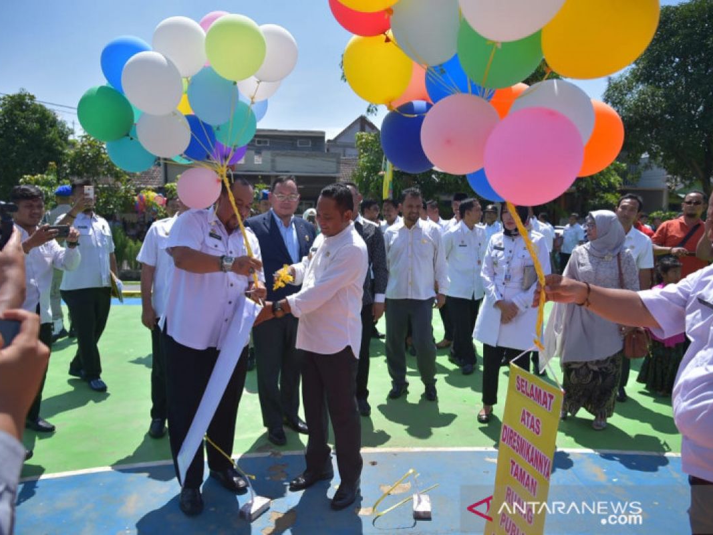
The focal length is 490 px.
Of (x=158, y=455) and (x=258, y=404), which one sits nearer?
(x=158, y=455)

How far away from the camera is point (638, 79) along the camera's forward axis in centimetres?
2096

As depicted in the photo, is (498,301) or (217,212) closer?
(217,212)

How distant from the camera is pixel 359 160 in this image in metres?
19.4

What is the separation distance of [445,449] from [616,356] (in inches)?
71.0

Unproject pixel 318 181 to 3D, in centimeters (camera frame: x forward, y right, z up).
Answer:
(2992, -234, 525)

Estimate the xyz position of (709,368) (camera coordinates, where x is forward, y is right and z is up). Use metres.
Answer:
(1.81, 1.27, -0.36)

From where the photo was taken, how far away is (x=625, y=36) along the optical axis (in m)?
2.19

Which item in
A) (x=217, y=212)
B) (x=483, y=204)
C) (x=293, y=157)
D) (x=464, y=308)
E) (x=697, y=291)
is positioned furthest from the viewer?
(x=293, y=157)

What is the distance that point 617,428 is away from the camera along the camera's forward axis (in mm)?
4558

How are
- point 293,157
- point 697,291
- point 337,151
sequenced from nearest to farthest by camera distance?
1. point 697,291
2. point 293,157
3. point 337,151

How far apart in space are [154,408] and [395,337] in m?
2.41

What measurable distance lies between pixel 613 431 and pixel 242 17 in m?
4.50

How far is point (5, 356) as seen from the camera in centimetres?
104

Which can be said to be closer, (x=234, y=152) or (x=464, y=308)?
(x=234, y=152)

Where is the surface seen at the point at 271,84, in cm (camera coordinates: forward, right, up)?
(363, -63, 136)

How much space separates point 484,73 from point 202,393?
252 cm

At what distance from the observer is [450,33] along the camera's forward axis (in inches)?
98.7

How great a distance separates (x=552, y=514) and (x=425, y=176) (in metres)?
17.5

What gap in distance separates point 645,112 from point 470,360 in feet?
65.0

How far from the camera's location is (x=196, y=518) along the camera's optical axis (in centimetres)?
299

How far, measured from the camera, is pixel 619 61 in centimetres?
232

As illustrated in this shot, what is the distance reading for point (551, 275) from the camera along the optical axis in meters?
2.38
